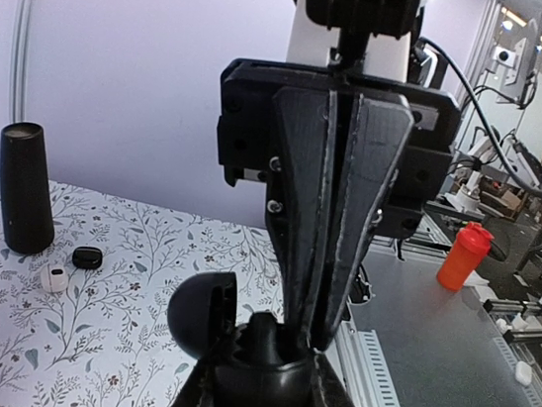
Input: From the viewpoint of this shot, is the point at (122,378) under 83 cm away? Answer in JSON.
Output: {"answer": true}
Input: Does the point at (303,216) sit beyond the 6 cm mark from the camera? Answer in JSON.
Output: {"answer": true}
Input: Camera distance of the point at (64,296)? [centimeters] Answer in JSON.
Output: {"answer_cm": 43.6}
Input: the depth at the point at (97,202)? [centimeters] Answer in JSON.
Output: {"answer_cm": 67.4}
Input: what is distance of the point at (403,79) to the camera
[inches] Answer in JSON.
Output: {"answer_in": 5.1}
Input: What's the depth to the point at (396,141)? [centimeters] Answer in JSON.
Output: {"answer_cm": 10.3}
